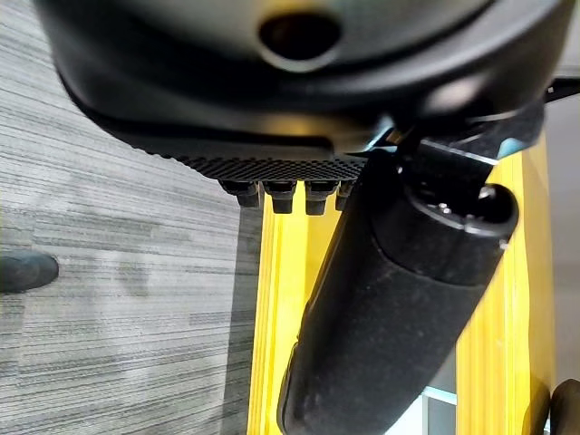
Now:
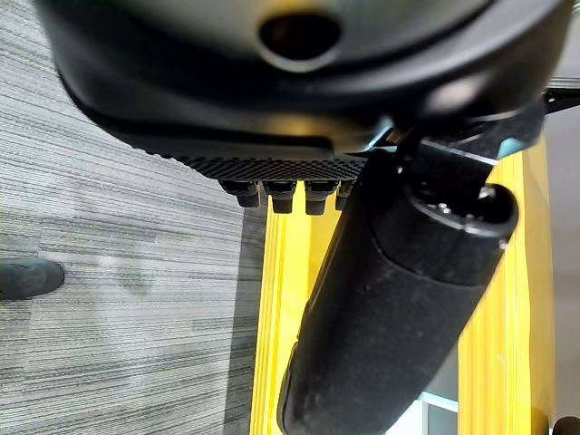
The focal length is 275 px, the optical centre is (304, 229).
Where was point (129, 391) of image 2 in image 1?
[125, 385]
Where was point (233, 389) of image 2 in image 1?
[231, 383]
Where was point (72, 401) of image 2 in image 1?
[68, 395]
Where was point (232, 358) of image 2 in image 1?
[230, 352]
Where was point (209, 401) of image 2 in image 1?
[207, 396]
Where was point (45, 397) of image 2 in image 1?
[40, 391]
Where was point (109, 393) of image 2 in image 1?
[105, 387]
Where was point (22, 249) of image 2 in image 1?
[15, 242]
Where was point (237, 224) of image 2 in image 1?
[235, 218]
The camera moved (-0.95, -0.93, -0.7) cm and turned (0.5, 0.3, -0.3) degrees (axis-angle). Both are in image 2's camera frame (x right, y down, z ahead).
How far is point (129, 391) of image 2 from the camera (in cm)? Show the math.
Same point in image 1: (125, 385)
Lens distortion: small
Corrected for the turn = (125, 385) rotated by (-0.5, -0.3, 0.3) degrees = (121, 388)
Disparity in x = 121 - 129 = -8 px, too small to triangulate
Depth ≈ 54.1 cm
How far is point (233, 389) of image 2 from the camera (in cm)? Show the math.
Same point in image 1: (231, 383)
Lens distortion: small
Corrected for the turn = (231, 383) rotated by (-0.5, -0.3, 0.3) degrees = (228, 386)
Disparity in x = 228 - 233 = -5 px, too small to triangulate
Depth ≈ 69.7 cm
